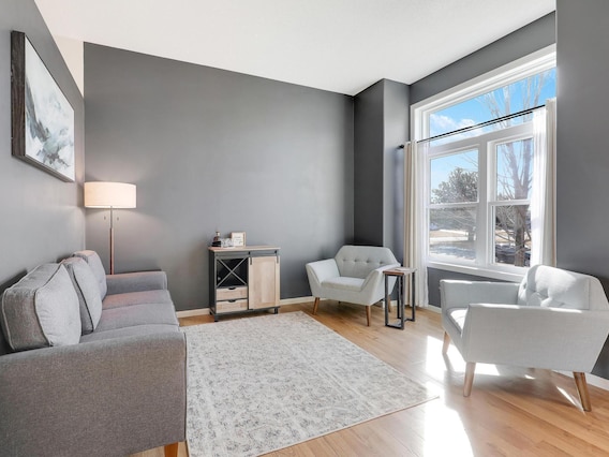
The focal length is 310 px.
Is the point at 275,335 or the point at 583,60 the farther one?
the point at 275,335

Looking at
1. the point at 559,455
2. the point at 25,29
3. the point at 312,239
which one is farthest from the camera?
the point at 312,239

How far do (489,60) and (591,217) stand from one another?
2.04 meters

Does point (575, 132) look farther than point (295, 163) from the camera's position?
No

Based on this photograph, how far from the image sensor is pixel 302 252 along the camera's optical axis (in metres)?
4.47

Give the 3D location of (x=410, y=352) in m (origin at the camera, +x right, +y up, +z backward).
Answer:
(0.93, -1.10, -2.78)

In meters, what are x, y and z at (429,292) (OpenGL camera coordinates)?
(1.62, -0.83, -4.08)

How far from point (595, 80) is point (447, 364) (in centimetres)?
233

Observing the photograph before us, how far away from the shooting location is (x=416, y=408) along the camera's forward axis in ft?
6.38

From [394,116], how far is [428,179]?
979mm

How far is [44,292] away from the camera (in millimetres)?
1353

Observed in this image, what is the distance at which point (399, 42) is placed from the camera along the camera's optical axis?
3297 mm

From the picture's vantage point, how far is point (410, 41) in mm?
3281

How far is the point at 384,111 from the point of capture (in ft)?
13.6

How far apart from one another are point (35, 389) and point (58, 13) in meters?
3.25

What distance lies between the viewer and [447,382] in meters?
2.26

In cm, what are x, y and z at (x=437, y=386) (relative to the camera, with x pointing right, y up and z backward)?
(93, -111, -220)

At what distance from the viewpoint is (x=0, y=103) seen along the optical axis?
1.52 metres

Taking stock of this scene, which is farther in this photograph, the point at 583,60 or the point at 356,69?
the point at 356,69

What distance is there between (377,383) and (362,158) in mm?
3230

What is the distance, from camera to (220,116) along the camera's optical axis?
394 cm

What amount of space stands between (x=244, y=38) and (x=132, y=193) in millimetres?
1980

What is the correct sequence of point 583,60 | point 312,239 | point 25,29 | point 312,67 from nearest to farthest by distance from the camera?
point 25,29
point 583,60
point 312,67
point 312,239
